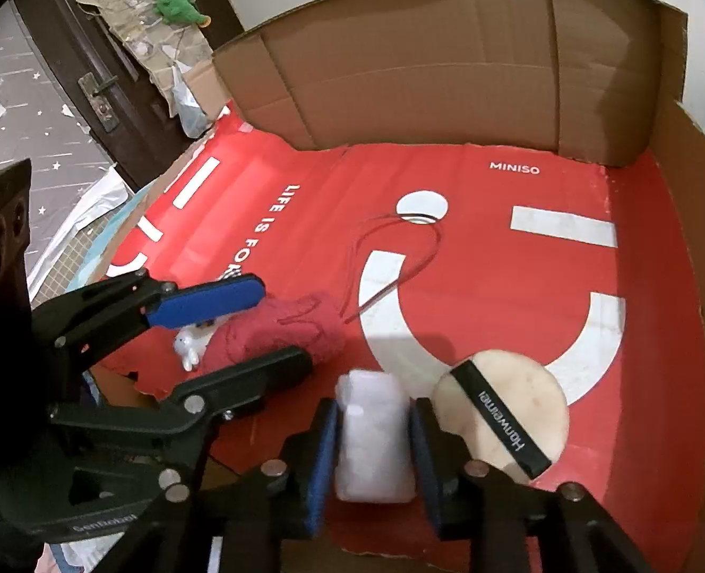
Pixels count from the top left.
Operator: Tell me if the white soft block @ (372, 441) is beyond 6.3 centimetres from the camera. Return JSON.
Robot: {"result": true}
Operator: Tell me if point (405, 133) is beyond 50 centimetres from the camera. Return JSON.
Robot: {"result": false}
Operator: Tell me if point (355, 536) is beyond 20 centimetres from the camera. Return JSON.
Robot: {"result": false}
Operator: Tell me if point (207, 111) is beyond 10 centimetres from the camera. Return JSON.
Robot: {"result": true}
